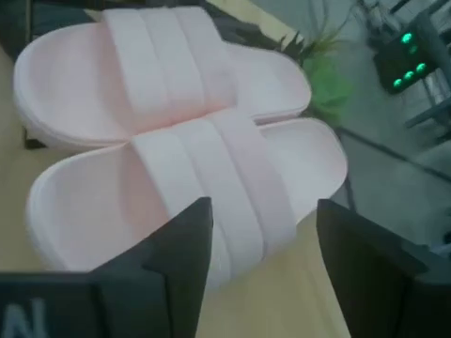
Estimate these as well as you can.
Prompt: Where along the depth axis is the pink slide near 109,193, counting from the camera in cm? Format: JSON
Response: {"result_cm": 15.5}

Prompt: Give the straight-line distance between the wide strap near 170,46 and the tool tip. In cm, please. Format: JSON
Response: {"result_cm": 13.5}

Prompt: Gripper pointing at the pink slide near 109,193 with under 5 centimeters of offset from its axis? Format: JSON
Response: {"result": false}

